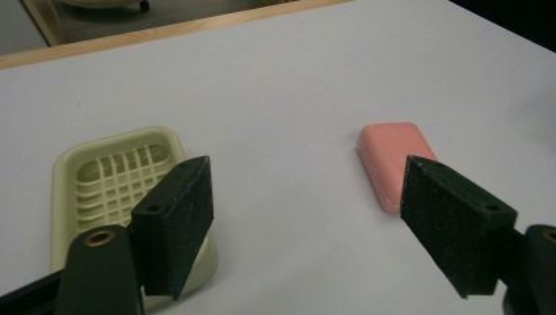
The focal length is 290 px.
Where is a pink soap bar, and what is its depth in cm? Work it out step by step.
Location: (388, 141)
Edges: (368, 175), (431, 148)
Size in the image = √((431 − 368)² + (175 − 148)²) = 69 px
Actual size ≈ 5.6 cm
Distance from the camera = focal length × actual size / size in the image = 290 × 5.6 / 69 = 23.5 cm
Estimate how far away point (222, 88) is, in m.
0.308
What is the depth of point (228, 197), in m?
0.225
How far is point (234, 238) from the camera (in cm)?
20.4
